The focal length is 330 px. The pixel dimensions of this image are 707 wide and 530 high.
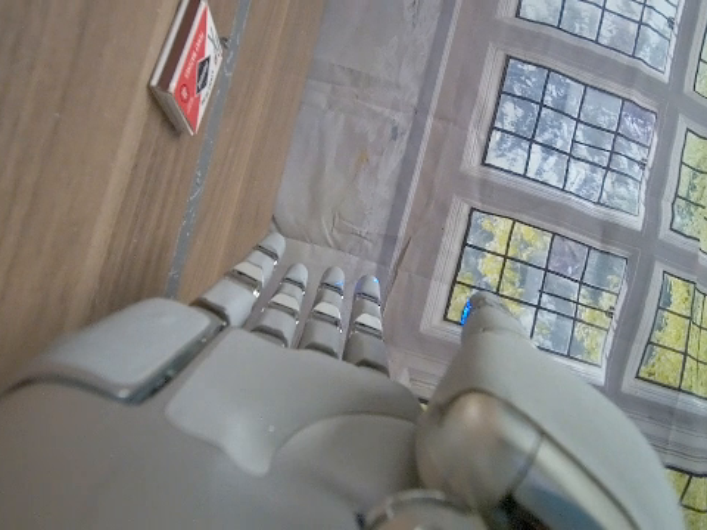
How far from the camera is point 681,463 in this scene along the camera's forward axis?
552 millimetres

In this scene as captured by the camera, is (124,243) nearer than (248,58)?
Yes

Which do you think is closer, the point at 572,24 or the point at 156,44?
the point at 156,44

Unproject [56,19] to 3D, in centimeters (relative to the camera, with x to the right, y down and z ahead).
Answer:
(-10.1, -7.7, 11.0)

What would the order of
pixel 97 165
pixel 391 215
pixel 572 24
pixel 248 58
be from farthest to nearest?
pixel 572 24 → pixel 391 215 → pixel 248 58 → pixel 97 165

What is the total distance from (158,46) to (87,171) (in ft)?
0.238

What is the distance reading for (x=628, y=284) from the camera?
54.2cm

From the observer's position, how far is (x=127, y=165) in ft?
0.523

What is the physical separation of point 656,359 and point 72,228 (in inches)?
29.48

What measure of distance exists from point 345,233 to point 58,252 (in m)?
0.390

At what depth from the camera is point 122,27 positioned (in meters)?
0.140

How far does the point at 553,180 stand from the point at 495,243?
0.133 metres

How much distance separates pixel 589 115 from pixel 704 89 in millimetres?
230

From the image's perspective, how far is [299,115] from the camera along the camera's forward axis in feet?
1.704

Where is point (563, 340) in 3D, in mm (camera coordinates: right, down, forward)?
(326, 110, 520)

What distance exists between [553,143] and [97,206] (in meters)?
0.600

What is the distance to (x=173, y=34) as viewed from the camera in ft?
0.557

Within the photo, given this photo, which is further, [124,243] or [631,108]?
[631,108]

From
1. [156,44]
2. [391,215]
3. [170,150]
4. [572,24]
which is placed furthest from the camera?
[572,24]

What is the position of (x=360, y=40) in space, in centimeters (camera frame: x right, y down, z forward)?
(0.9, -33.1, 53.6)

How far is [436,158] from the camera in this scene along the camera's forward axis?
51.7 centimetres

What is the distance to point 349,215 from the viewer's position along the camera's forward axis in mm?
505

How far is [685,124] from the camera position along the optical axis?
1.907 feet
